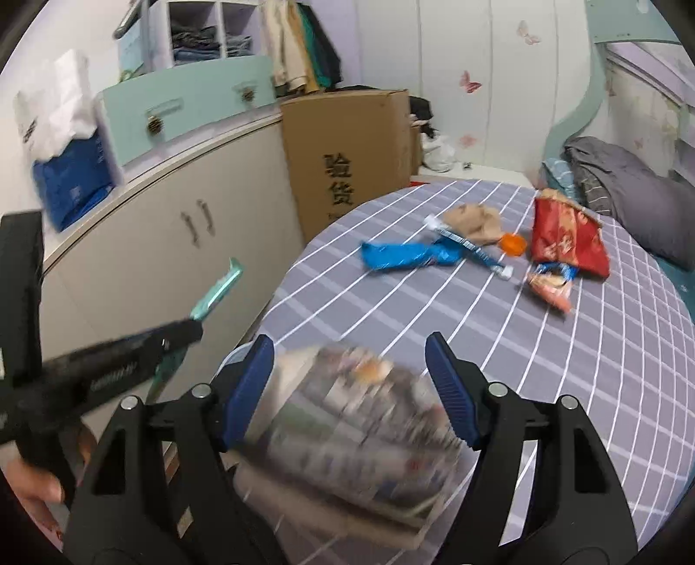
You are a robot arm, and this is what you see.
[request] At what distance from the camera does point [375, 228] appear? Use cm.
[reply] 31.3
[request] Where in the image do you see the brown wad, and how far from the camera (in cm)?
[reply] [473, 221], 25.7 cm
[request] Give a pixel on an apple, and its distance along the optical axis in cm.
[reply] Apple not found
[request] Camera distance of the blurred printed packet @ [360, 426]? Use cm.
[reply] 14.3
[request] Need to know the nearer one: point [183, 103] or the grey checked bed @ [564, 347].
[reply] grey checked bed @ [564, 347]
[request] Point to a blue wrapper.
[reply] [404, 255]
